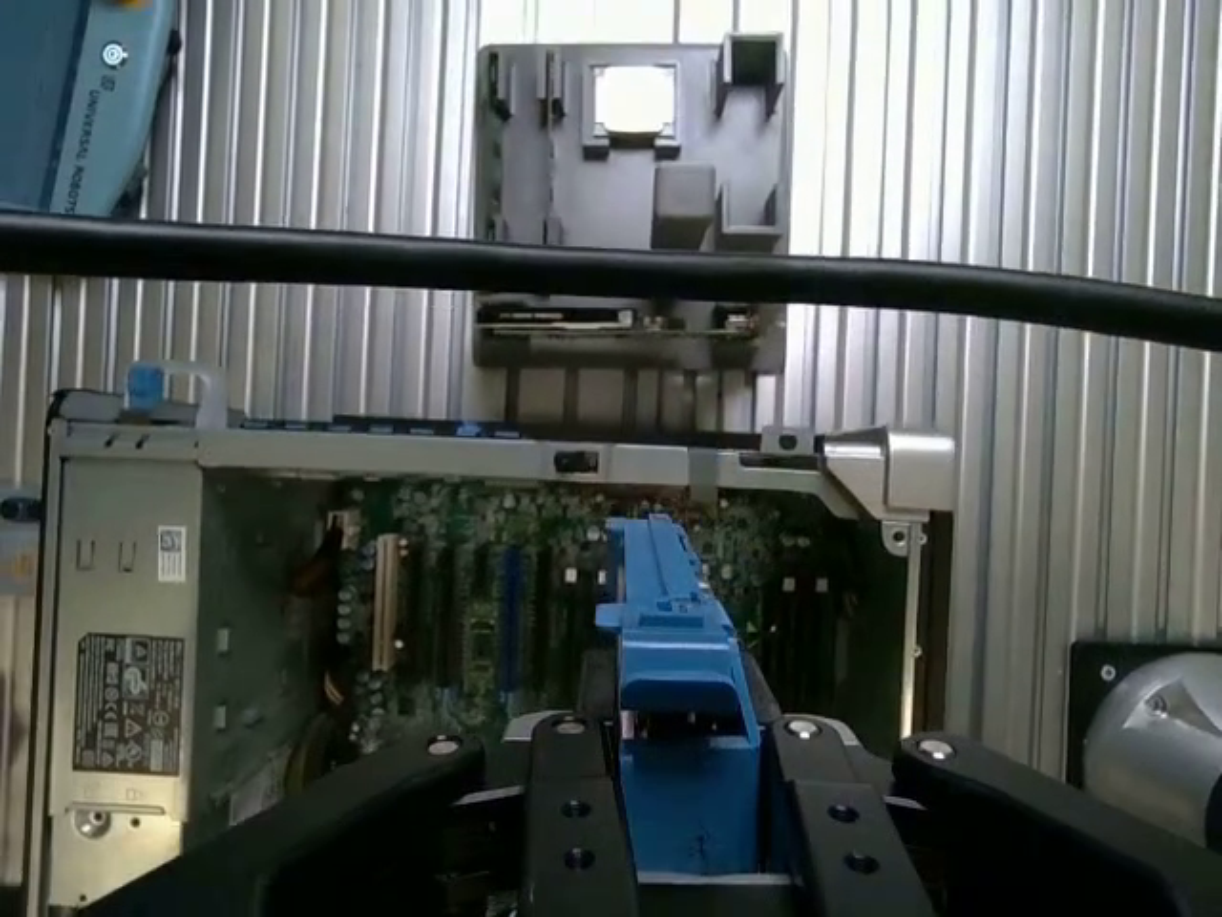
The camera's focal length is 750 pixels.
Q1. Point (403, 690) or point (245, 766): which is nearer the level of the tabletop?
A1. point (403, 690)

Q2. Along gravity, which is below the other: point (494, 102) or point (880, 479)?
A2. point (494, 102)

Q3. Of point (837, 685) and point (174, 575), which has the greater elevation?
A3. point (174, 575)

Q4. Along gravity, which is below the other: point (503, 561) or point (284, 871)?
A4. point (503, 561)

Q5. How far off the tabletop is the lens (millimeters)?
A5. 504 mm

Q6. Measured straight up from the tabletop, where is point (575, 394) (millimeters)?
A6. 0 mm

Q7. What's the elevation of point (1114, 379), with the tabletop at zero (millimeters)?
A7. 0 mm

